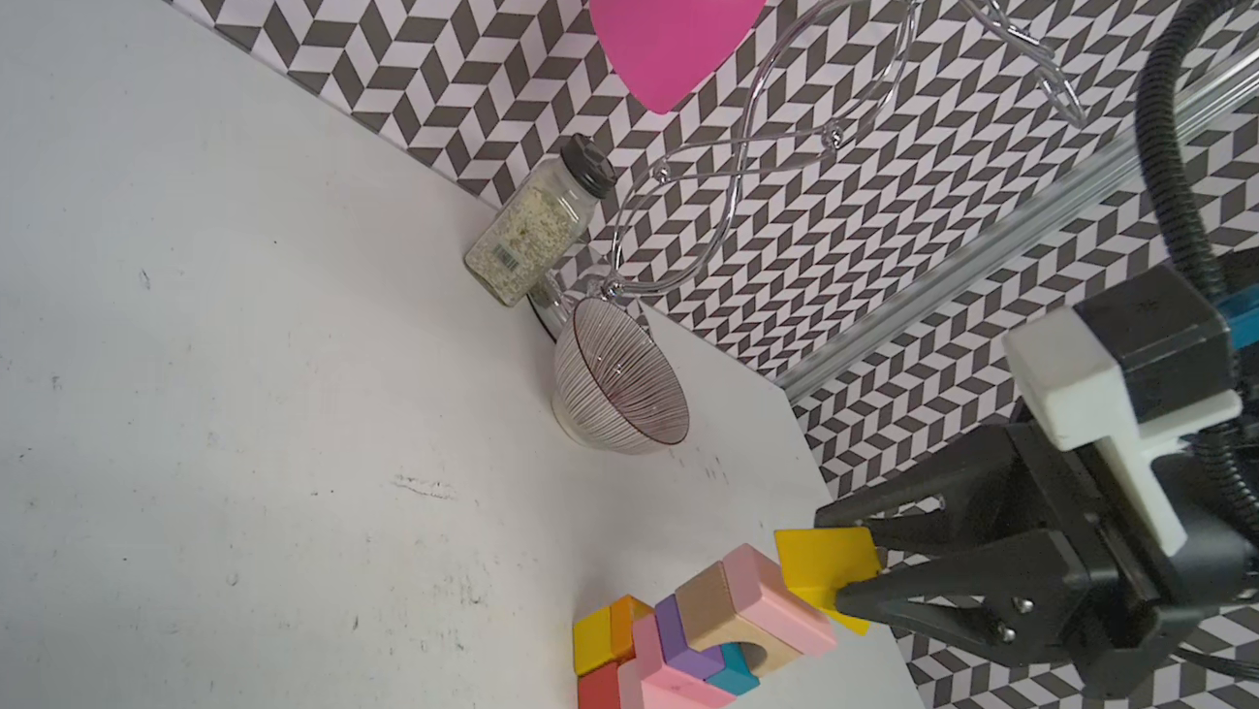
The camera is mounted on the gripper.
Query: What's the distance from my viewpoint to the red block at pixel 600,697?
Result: approx. 336mm
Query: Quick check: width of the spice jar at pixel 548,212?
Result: approx. 50mm
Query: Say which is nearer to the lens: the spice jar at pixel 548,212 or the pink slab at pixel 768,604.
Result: the pink slab
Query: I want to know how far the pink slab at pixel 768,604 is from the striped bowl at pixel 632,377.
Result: approx. 239mm
